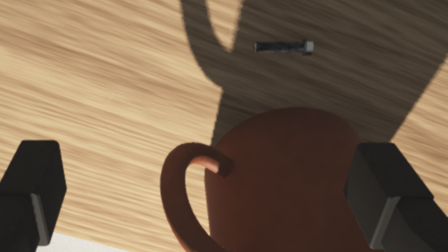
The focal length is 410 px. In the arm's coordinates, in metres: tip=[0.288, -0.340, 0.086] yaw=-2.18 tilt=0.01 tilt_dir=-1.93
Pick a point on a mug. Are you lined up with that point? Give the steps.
Mug: pixel (282, 220)
Spot straight below the gripper: (192, 51)
Offset right in the image ≈ 0.031 m
Offset up in the image ≈ -0.036 m
Image right, in the arm's axes = (cos(yaw), sin(yaw)) = (cos(-2.18), sin(-2.18)) = (-0.572, -0.820)
Image up, in the arm's axes = (-sin(yaw), cos(yaw)) = (0.820, -0.572)
Move = offset right · image right + offset up · image up = 0.031 · (-0.572, -0.820) + (-0.036) · (0.820, -0.572) = (-0.047, -0.005) m
Target = tip + move = (0.288, -0.340) + (-0.047, -0.005) = (0.241, -0.345) m
Distance to move = √((-0.047)² + (-0.005)²) = 0.047 m
Lined up (within 0.02 m)? 0.047 ≥ 0.02, so no
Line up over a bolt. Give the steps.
Bolt: pixel (286, 47)
Spot straight below the gripper: (192, 51)
Offset right in the image ≈ 0.042 m
Offset up in the image ≈ 0.005 m
Image right, in the arm's axes = (cos(yaw), sin(yaw)) = (cos(-2.18), sin(-2.18)) = (-0.572, -0.820)
Image up, in the arm's axes = (-sin(yaw), cos(yaw)) = (0.820, -0.572)
Move = offset right · image right + offset up · image up = 0.042 · (-0.572, -0.820) + 0.005 · (0.820, -0.572) = (-0.020, -0.037) m
Target = tip + move = (0.288, -0.340) + (-0.020, -0.037) = (0.268, -0.377) m
Distance to move = √((-0.020)² + (-0.037)²) = 0.042 m
Lined up to begin with (within 0.02 m)? 0.042 ≥ 0.02, so no
